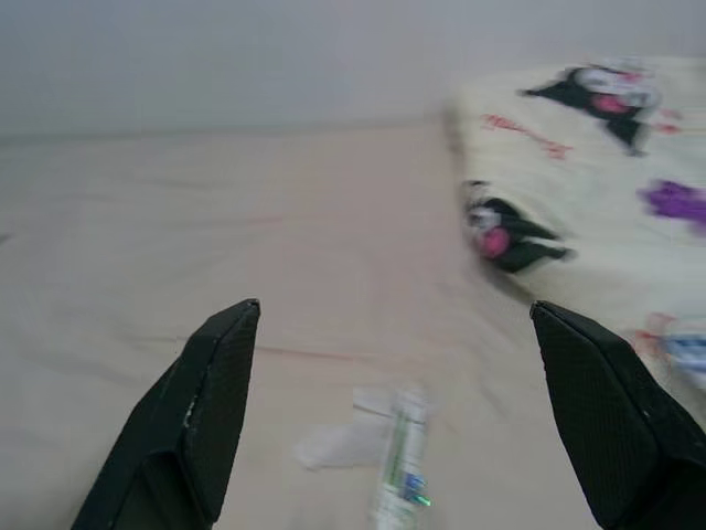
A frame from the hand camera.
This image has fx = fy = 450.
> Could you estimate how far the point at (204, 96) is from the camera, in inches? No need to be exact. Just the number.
37
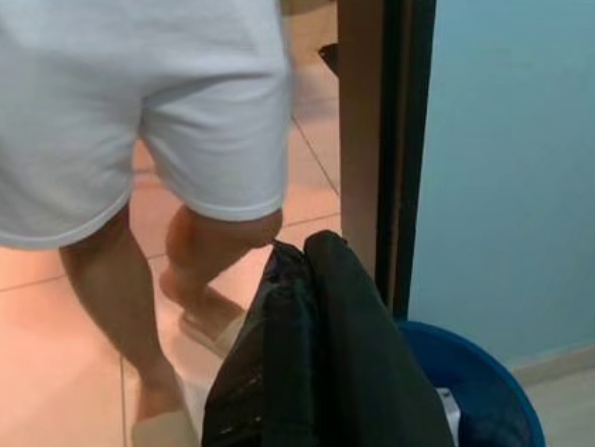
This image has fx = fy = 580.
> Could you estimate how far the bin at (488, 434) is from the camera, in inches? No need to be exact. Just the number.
30
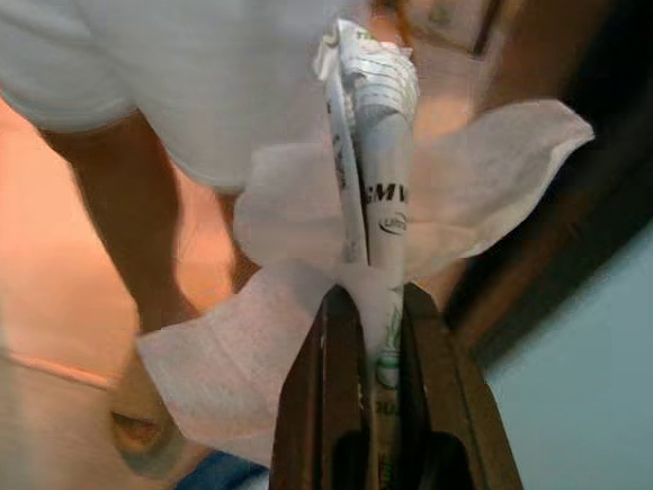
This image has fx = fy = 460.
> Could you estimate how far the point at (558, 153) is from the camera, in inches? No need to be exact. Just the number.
5
